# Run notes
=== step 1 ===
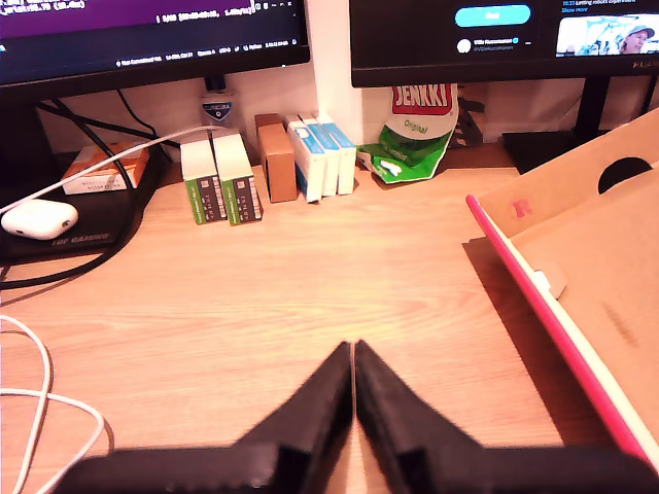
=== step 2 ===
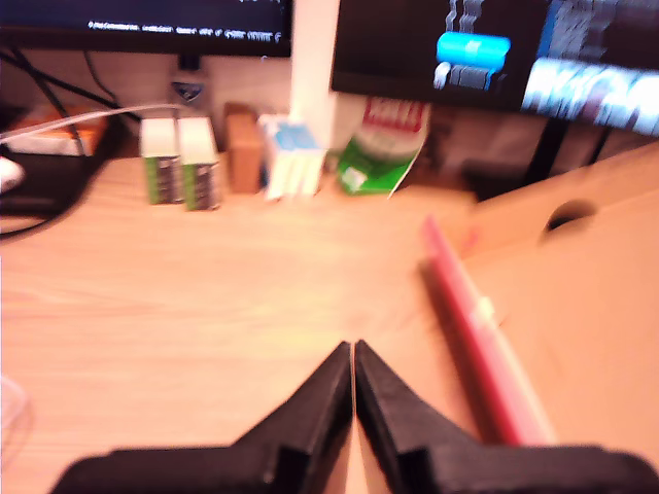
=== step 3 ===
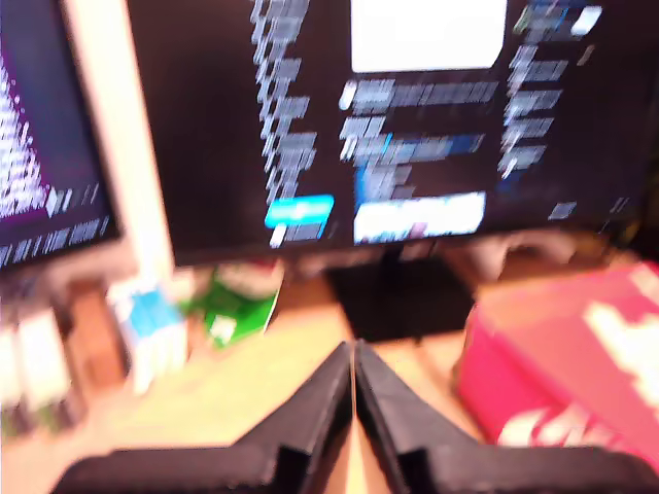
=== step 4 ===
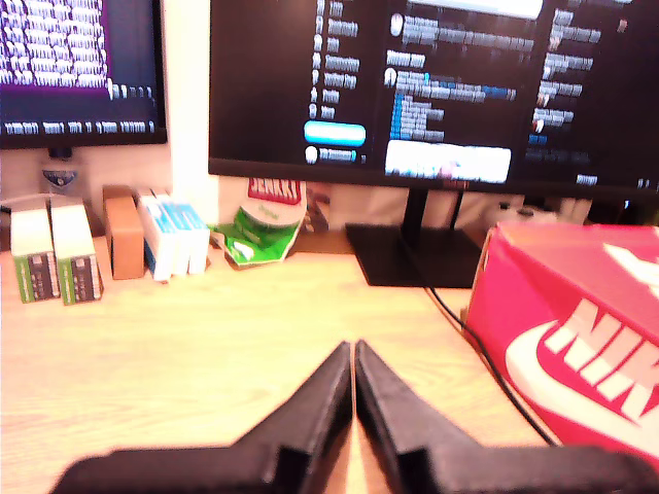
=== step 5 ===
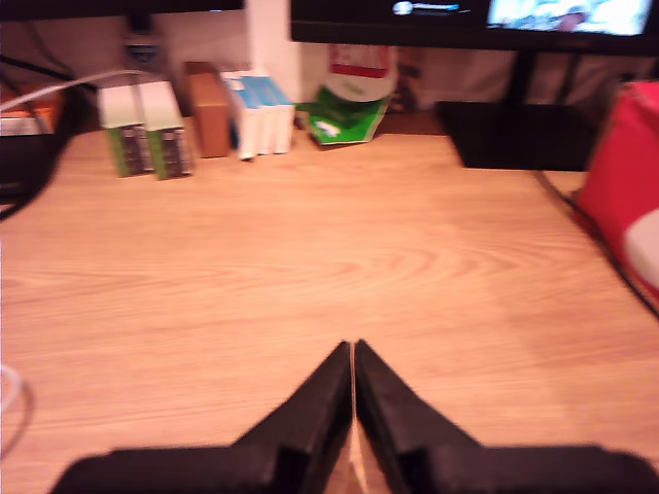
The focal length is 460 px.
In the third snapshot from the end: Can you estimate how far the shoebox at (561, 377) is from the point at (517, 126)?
26.9 centimeters

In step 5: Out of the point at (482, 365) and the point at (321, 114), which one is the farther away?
the point at (321, 114)

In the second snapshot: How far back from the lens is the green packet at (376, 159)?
56.0 centimeters

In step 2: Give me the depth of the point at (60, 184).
46.4 centimeters

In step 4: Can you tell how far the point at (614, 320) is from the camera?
31.8 centimeters

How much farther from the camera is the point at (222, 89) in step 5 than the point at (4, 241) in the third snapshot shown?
11.0 centimeters

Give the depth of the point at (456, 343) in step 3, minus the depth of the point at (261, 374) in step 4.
18.0 centimeters

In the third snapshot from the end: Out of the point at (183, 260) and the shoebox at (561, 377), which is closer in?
the shoebox at (561, 377)

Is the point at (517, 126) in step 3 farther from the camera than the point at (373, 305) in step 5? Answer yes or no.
yes

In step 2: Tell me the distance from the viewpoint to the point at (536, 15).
42.9 centimeters

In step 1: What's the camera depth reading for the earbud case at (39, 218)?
43.3 centimeters

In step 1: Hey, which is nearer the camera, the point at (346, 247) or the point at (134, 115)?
the point at (346, 247)

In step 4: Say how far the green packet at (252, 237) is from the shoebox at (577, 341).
37.8 centimeters

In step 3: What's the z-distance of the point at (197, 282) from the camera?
57.8 centimeters

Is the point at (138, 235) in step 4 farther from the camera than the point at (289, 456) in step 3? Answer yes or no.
yes

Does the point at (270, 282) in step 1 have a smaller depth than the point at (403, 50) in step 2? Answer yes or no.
yes

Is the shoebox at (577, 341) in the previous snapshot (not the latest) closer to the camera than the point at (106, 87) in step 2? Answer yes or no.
yes

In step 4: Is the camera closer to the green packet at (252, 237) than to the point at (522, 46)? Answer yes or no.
no

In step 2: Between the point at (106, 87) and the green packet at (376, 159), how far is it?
32.2 centimeters

